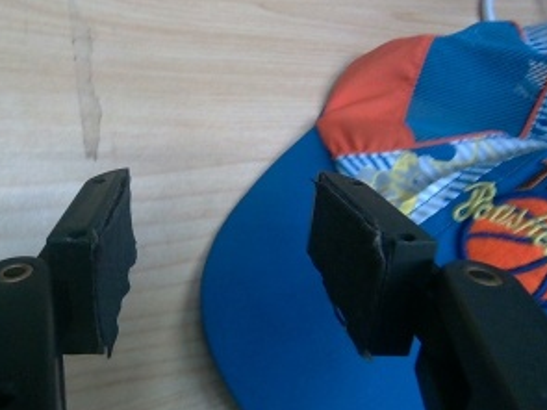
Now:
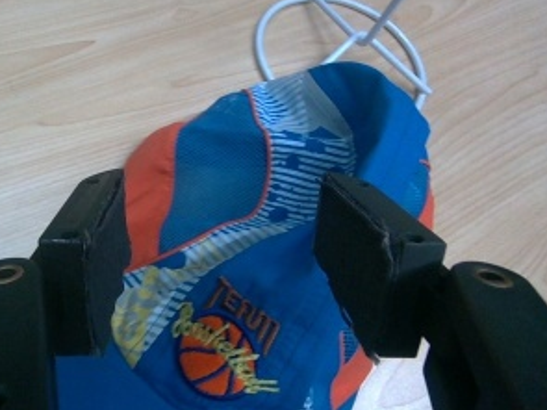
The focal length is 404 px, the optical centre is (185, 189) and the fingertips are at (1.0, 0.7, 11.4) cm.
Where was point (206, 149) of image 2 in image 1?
[464, 63]
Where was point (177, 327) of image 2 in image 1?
[463, 209]
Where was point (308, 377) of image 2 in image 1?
out of view
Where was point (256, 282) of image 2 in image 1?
out of view
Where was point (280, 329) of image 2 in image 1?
out of view
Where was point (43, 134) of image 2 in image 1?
[263, 16]
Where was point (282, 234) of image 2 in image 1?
out of view
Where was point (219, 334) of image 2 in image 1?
[544, 221]
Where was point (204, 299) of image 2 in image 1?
[518, 181]
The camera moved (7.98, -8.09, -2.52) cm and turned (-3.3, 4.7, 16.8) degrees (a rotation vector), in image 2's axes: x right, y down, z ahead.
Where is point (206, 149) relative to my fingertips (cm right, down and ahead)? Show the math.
Match in image 1: (464, 63)
Lens distortion: small
Corrected for the turn = (464, 63) rotated by (3.3, -4.7, -16.8) degrees = (375, -26)
Shift in y = -26 - 149 = -175 px
Pixels from centre = -26 - 189 = -215 px
Depth = (focal length * move down - pixels from centre * move ahead) / shift = (404 * (-8.09) - (-215) * (-2.52)) / (-175) = (-3268.36 - 541.8) / (-175) = -3810.16 / (-175) = 21.8 cm
Right of the camera = (x - centre x) * depth / focal length = (206 - 185) * 21.8 / 404 = 1.1 cm
Down from the camera = (y - centre y) * depth / focal length = (149 - 189) * 21.8 / 404 = -2.2 cm
Offset = (right, down, depth) - fingertips = (1.1, -2.2, 21.8) - (1.0, 0.7, 11.4) = (0.1, -2.9, 10.4) cm
Is that point where the fingertips would close? no
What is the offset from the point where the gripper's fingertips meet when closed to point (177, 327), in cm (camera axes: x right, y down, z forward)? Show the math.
Match in image 1: (463, 209)
Lens distortion: small
Corrected for the turn = (463, 209) rotated by (3.3, -4.7, -16.8) degrees = (409, 113)
Shift in x = 409 - 177 = 232 px
Pixels from centre = 409 - 185 = 224 px
Depth = (focal length * move right - pixels from centre * move ahead) / shift = (404 * 7.98 - 224 * (-2.52)) / 232 = (3223.92 - (-564.48)) / 232 = 3788.4 / 232 = 16.3 cm
Right of the camera = (x - centre x) * depth / focal length = (177 - 185) * 16.3 / 404 = -0.3 cm
Down from the camera = (y - centre y) * depth / focal length = (327 - 189) * 16.3 / 404 = 5.6 cm
Offset = (right, down, depth) - fingertips = (-0.3, 5.6, 16.3) - (1.0, 0.7, 11.4) = (-1.3, 4.9, 4.9) cm
Is that point where the fingertips would close? no
